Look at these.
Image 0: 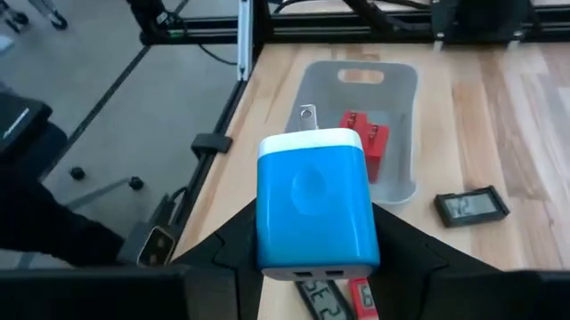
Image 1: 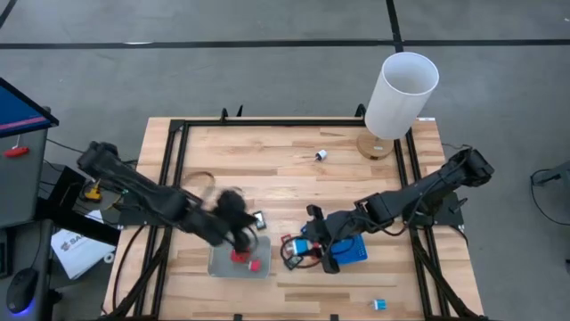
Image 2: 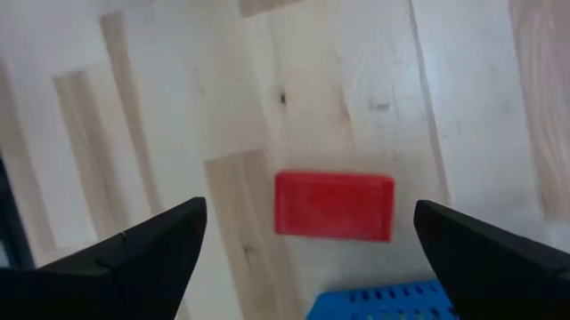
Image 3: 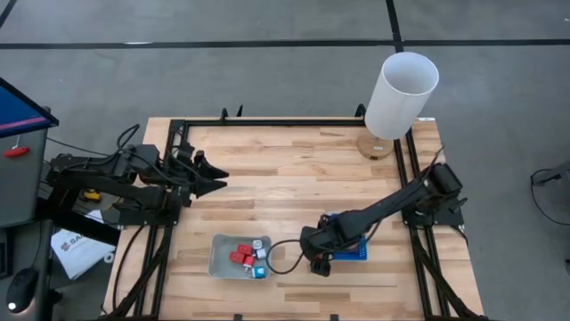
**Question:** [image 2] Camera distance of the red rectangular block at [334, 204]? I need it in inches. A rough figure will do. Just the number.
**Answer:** 6

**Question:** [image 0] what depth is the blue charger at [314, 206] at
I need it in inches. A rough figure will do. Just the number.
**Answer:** 3

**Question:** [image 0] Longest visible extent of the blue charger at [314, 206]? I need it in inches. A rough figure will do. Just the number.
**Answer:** 2

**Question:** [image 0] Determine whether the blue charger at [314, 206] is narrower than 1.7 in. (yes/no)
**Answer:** Yes.

